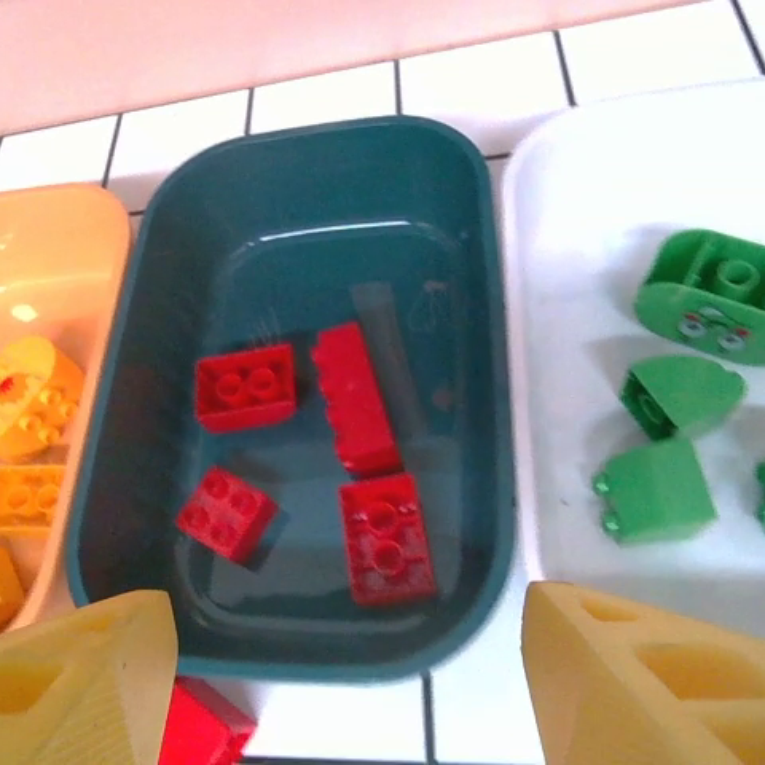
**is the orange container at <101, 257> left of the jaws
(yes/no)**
Yes.

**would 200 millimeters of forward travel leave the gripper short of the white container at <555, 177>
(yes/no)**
Yes.

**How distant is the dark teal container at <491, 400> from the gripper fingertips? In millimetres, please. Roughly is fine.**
Around 152 millimeters to the dark teal container at <491, 400>.

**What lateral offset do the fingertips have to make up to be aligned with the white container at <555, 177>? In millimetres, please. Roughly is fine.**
Roughly 101 millimeters right for the white container at <555, 177>.

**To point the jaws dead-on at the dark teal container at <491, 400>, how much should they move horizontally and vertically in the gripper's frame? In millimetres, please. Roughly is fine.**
To center the dark teal container at <491, 400> on the tool axis, the gripper moves 56 millimeters right and 34 millimeters down.

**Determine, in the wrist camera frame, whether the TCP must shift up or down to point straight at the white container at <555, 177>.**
It's up.

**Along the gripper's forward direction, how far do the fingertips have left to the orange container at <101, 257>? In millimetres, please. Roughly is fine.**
That'd be 290 millimeters.

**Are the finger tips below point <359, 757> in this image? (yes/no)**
No.

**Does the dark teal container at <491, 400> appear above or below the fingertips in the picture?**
The dark teal container at <491, 400> appears above the fingertips in the picture.

